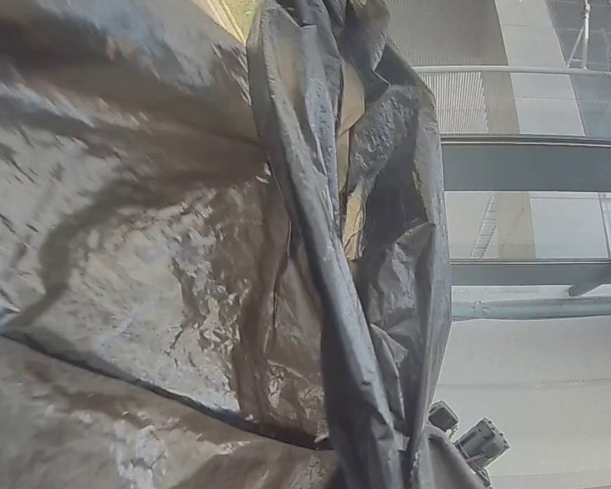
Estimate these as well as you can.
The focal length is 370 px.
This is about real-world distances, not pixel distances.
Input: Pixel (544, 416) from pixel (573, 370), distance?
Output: 0.53 meters.
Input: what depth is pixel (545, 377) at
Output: 2.86 meters.
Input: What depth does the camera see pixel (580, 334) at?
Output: 2.84 meters.
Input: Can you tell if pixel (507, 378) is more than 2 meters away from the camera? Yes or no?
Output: Yes.
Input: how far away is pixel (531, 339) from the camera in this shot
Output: 3.01 meters.
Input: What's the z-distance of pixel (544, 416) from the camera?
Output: 2.75 meters.
